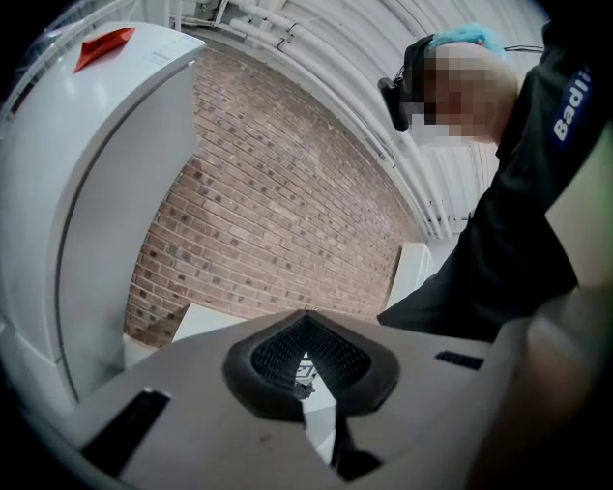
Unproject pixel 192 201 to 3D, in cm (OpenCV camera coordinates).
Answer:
(-60.6, -23.0, 64.4)

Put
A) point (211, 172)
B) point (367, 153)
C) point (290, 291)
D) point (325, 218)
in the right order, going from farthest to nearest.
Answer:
point (367, 153)
point (325, 218)
point (290, 291)
point (211, 172)

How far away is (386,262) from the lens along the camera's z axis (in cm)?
160.3

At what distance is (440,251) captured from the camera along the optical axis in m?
2.334

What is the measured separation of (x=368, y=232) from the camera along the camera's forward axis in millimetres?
1404

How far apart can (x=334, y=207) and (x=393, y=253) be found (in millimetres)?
1102

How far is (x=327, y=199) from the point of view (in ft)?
3.627

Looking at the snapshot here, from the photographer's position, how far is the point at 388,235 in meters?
1.611

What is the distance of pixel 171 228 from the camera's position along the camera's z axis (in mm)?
597

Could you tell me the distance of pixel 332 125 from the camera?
112.1 centimetres

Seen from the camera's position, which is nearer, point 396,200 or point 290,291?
point 290,291

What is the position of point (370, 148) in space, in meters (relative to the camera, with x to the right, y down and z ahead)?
(0.737, -1.107, 1.405)

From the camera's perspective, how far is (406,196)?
1.840m

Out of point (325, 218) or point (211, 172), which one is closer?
point (211, 172)

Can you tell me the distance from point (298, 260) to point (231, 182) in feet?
2.124

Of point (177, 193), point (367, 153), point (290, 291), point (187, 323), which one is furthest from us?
point (367, 153)

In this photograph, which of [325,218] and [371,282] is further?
[371,282]

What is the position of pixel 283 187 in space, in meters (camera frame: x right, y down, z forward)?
(-0.149, -0.375, 0.911)

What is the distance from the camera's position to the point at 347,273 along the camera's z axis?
1259 mm

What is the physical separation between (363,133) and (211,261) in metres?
1.811

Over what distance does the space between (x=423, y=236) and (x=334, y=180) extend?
235.9cm

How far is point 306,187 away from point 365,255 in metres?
0.885

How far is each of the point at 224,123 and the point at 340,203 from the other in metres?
1.033
